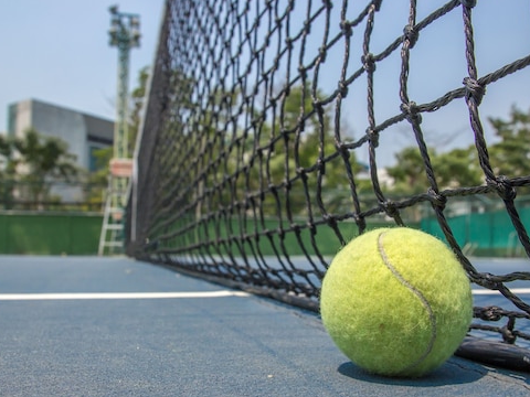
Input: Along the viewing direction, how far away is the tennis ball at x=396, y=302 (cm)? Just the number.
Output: 36.6
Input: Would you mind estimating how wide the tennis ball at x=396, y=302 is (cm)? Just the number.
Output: 6.7
